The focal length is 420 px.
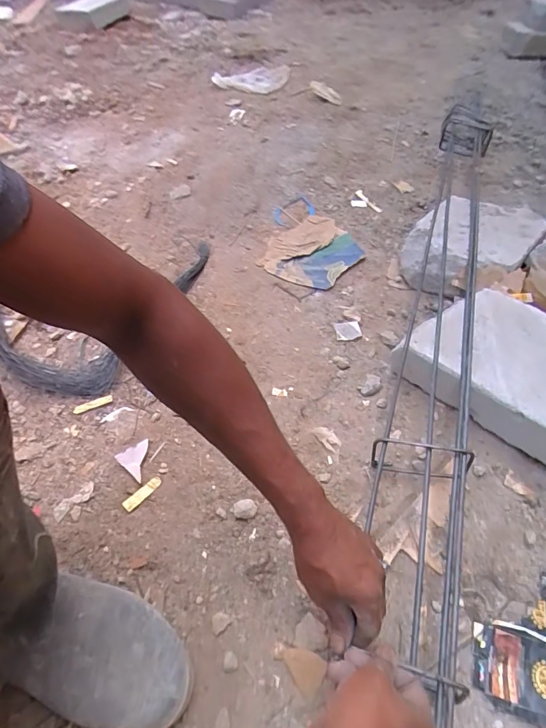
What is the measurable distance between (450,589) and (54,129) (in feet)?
5.255

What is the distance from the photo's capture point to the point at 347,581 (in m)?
0.367

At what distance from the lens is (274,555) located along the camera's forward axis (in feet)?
1.687

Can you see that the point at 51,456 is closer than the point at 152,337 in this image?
No

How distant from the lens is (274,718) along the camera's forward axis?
42.0 centimetres

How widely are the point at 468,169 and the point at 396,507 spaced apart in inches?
30.76

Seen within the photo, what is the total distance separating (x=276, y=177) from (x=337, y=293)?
42.4 cm

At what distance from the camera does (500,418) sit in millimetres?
554

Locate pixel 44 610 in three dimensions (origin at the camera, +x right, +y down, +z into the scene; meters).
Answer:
(-0.212, 0.228, 0.387)

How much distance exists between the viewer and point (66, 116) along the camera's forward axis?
4.293 ft

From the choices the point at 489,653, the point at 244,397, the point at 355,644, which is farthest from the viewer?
the point at 489,653

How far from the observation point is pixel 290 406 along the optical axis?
0.650 metres

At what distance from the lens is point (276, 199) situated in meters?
0.984

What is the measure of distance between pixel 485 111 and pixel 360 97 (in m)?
0.361

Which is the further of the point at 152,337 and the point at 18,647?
the point at 18,647

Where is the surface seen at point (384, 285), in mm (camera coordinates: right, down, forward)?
(209, -147, 783)

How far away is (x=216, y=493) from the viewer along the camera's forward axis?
0.570 m

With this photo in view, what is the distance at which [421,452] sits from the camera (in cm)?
57.8

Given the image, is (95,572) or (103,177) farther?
(103,177)

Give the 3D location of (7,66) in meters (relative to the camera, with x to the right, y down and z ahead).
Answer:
(-0.974, -1.091, 1.531)

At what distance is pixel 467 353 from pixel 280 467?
348mm

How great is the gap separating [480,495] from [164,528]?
415mm

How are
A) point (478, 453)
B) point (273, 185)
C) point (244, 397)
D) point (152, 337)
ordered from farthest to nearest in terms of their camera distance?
point (273, 185) → point (478, 453) → point (244, 397) → point (152, 337)
